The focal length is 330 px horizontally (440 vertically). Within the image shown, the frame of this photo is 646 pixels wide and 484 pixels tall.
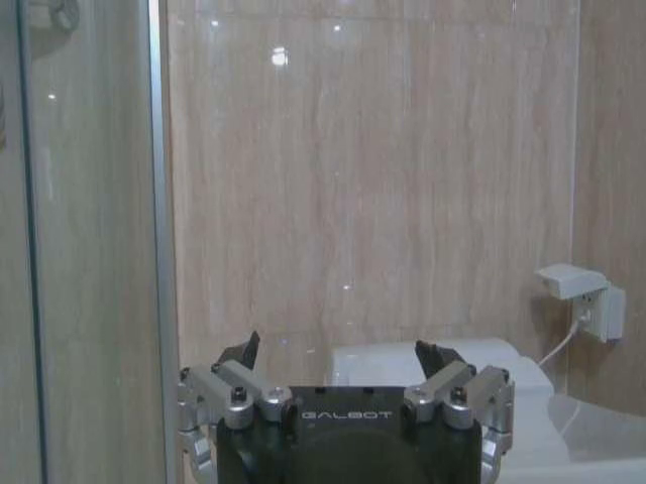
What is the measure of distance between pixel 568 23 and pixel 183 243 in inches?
42.80

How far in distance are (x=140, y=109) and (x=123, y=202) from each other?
0.594ft

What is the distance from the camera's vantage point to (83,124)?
73.8 cm

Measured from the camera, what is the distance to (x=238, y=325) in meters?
0.819

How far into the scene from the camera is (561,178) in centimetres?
86.6

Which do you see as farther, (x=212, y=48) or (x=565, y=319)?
(x=565, y=319)

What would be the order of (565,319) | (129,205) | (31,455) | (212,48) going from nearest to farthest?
(31,455)
(129,205)
(212,48)
(565,319)

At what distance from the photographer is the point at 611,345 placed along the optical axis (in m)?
0.778

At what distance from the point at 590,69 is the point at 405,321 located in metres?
0.674

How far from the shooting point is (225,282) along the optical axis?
2.669 ft

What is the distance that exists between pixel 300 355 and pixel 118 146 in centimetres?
55.3

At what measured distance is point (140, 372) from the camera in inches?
28.88

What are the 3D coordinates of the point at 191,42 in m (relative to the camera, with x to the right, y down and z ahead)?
(-0.332, -0.377, 0.800)

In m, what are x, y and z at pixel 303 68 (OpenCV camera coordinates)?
(-0.057, -0.334, 0.811)

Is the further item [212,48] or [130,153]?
[212,48]

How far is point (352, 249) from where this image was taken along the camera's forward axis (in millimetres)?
836

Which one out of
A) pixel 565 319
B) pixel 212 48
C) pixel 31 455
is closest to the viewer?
pixel 31 455

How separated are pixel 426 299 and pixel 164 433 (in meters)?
0.692

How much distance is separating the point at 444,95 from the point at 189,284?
29.07 inches

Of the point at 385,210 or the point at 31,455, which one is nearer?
the point at 31,455

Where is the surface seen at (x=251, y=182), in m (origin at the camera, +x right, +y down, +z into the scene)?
(-0.184, -0.121, 0.810)

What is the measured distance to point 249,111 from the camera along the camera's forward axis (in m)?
0.806

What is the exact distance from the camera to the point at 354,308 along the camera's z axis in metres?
0.844
